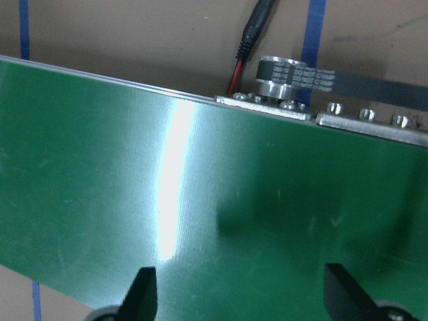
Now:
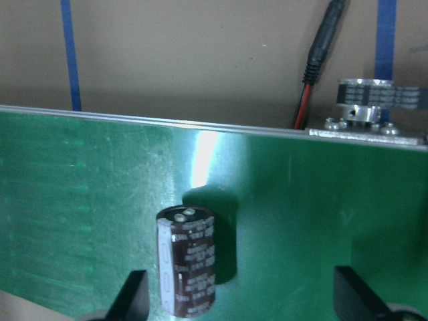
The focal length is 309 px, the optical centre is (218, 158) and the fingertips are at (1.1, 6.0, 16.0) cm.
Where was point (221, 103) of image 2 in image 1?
[160, 69]
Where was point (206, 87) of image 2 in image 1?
[149, 52]
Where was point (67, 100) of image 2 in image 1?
[16, 50]
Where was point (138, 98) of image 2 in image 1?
[84, 55]
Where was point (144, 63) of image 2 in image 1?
[93, 20]
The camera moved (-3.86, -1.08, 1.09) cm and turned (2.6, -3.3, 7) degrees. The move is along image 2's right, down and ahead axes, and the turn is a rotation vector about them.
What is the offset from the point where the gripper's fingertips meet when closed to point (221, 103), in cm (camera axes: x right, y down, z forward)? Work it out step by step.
In image 1: (160, 69)
Lens distortion: small
Corrected for the turn = (160, 69) rotated by (-2.6, 3.3, -7) degrees = (169, 91)
Parallax in x = 169 − 221 = -52 px
Pixels from centre = 169 − 218 = -49 px
Depth = (focal length × move right − pixels from centre × move ahead) / parallax = (309 × (-3.86) − (-49) × 1.09) / (-52) = (-1192.74 − (-53.41)) / (-52) = -1139.33 / (-52) = 21.9 cm
Right of the camera = (x − centre x) × depth / focal length = (221 − 218) × 21.9 / 309 = 0.2 cm
Down from the camera = (y − centre y) × depth / focal length = (103 − 158) × 21.9 / 309 = -3.9 cm
From the fingertips = (right, down, depth) − fingertips = (0.2, -3.9, 21.9) − (1.1, 6.0, 16.0) = (-0.9, -9.9, 5.9) cm
Between the fingers? no
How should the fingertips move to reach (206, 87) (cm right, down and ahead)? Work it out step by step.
In image 1: (149, 52)
Lens distortion: small
Corrected for the turn = (149, 52) rotated by (-2.6, 3.3, -7) degrees = (157, 76)
Parallax in x = 157 − 206 = -49 px
Pixels from centre = 157 − 218 = -61 px
Depth = (focal length × move right − pixels from centre × move ahead) / parallax = (309 × (-3.86) − (-61) × 1.09) / (-49) = (-1192.74 − (-66.49)) / (-49) = -1126.25 / (-49) = 23.0 cm
Right of the camera = (x − centre x) × depth / focal length = (206 − 218) × 23.0 / 309 = -0.9 cm
Down from the camera = (y − centre y) × depth / focal length = (87 − 158) × 23.0 / 309 = -5.3 cm
From the fingertips = (right, down, depth) − fingertips = (-0.9, -5.3, 23.0) − (1.1, 6.0, 16.0) = (-2.0, -11.3, 7.0) cm
Between the fingers? no
